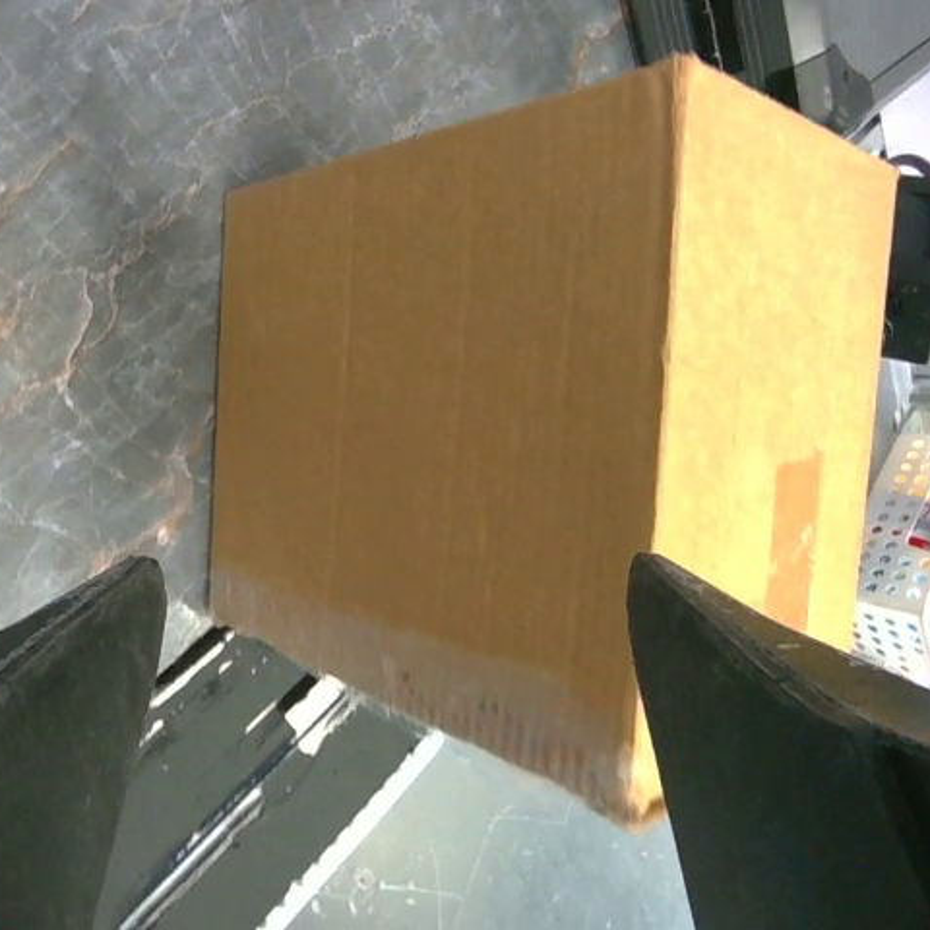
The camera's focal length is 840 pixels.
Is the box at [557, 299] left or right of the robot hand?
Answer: The box at [557, 299]? right.
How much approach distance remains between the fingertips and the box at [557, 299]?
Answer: Approximately 0.07 metres.
